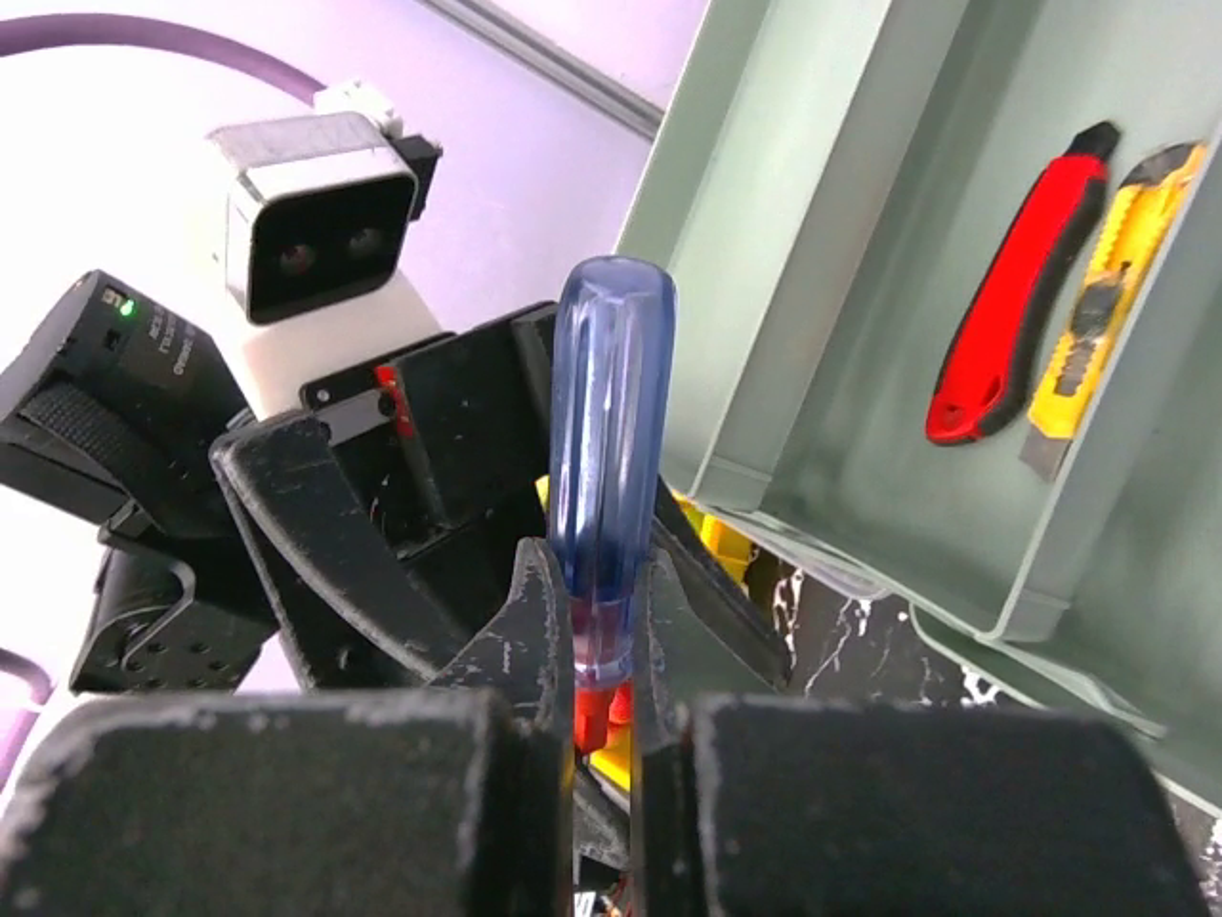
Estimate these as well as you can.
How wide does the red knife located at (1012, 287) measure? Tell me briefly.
Close to 0.032m.
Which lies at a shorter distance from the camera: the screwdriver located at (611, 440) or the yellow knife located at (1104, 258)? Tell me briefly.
Should be the screwdriver.
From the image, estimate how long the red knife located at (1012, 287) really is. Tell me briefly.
Maybe 0.156m.
